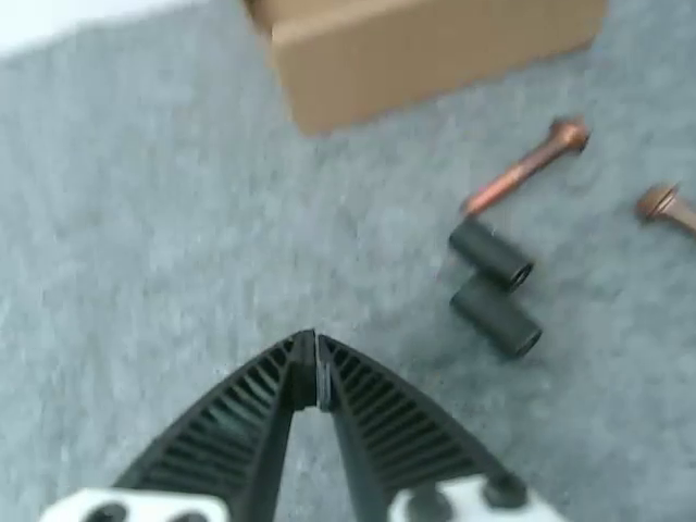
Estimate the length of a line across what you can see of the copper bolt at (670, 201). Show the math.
True span ≈ 1.5 cm
Opposite edges: (666, 218), (675, 186)
Span in pixels = √((675 - 666)² + (218 - 186)²) = 33 px
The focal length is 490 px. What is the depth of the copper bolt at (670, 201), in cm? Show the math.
Depth = focal length · true span / span in pixels = 490 · 1.5 / 33 = 22.3 cm
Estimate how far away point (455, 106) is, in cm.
28.1
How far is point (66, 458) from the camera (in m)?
0.199
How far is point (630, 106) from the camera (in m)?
0.262
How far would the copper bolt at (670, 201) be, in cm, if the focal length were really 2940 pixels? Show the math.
Depth = focal length · true span / span in pixels = 2940 · 1.5 / 33 = 133.6 cm
